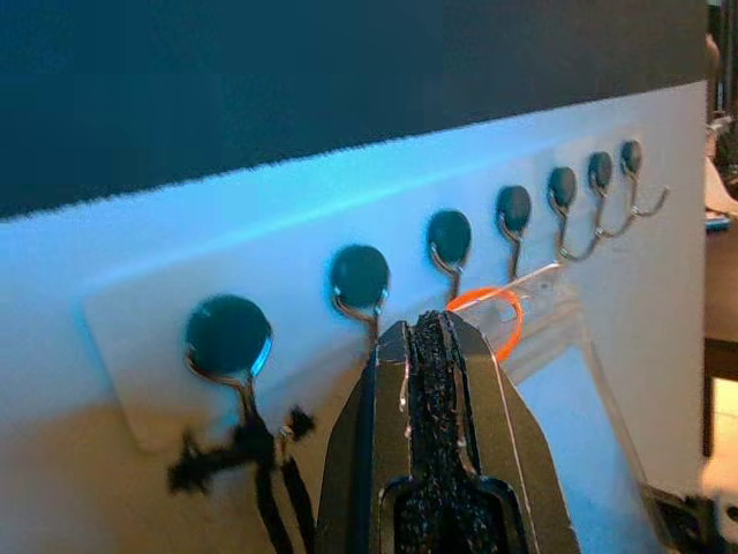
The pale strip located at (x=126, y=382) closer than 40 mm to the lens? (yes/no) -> No.
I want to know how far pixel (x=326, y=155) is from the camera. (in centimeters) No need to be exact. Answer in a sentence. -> The depth of pixel (x=326, y=155) is 12 cm.
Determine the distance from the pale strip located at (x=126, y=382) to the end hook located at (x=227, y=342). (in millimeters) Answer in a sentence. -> A string stretched from the pale strip located at (x=126, y=382) to the end hook located at (x=227, y=342) would measure 21 mm.
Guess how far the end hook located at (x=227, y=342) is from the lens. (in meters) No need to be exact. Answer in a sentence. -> In this image, the depth of the end hook located at (x=227, y=342) is roughly 0.11 m.
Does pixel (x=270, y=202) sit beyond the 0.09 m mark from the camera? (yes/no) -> Yes.
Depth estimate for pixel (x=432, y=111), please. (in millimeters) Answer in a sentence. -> Measured from the camera, pixel (x=432, y=111) is 150 mm away.
